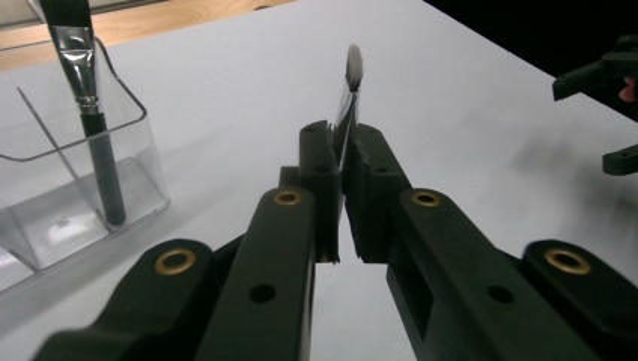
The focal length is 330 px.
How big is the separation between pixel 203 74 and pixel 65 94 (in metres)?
0.159

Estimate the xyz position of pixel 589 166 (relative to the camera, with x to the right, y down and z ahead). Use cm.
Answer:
(30.2, -1.6, 36.2)

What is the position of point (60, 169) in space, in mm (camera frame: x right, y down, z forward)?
(-123, -5, 154)

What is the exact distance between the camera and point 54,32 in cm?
16.4

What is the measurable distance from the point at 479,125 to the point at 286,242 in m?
0.365

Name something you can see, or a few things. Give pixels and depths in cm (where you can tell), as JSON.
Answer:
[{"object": "metal ferrule", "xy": [86, 97], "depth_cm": 17.8}, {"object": "thin black-handled brush", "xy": [346, 113]}]

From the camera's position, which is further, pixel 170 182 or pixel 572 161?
pixel 572 161

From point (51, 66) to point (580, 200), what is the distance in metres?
0.440

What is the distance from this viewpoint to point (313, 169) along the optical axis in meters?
0.092

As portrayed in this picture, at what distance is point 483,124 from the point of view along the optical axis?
14.66 inches

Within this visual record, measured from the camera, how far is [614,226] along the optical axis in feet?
1.022

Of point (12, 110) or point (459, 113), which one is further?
point (459, 113)

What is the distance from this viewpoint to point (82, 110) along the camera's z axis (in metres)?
0.181

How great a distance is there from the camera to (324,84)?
1.178ft

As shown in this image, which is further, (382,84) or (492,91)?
(492,91)

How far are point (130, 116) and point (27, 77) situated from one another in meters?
0.051

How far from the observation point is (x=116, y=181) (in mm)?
184

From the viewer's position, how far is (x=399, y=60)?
422 mm
